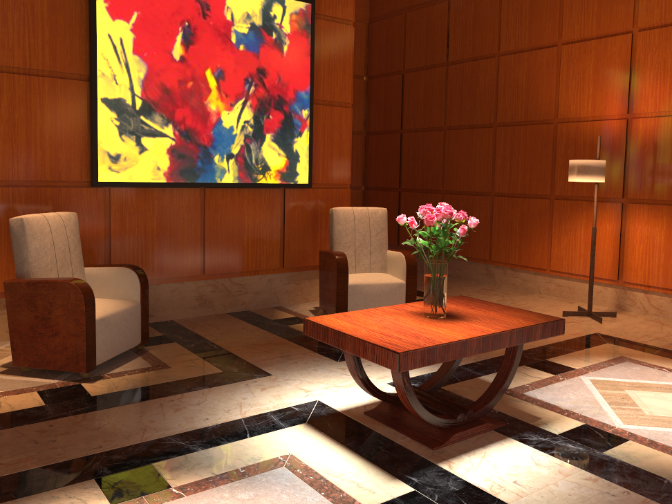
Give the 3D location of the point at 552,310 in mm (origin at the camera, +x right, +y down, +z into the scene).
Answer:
(2094, 559, 5949)

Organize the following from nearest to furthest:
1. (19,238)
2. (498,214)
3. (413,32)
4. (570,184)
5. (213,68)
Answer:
(19,238)
(213,68)
(570,184)
(498,214)
(413,32)

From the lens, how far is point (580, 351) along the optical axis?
4548 mm

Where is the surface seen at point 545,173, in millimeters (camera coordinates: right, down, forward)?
(2248, -845, 6533)

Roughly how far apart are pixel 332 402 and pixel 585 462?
1322 mm

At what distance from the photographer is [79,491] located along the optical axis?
245 centimetres

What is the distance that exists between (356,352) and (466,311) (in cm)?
85

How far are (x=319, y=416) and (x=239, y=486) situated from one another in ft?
2.60

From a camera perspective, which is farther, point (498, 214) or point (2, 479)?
point (498, 214)

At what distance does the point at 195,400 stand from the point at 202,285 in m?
2.05

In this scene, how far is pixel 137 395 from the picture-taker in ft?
11.4

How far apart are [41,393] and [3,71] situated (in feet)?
7.55

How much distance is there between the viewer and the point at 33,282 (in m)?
3.70

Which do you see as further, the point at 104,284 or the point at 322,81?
the point at 322,81

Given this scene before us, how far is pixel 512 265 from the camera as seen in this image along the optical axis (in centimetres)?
699

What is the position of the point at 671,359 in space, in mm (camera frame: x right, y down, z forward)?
(2383, 764, 4387)

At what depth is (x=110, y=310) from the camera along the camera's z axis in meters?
3.96

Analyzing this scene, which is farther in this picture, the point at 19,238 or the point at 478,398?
the point at 19,238

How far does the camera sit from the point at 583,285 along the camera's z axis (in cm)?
633

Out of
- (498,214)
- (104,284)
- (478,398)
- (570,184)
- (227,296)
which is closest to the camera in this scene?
(478,398)

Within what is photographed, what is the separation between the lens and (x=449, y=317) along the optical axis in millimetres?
3191

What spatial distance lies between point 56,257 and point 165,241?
1160 millimetres

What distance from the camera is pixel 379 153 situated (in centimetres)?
872
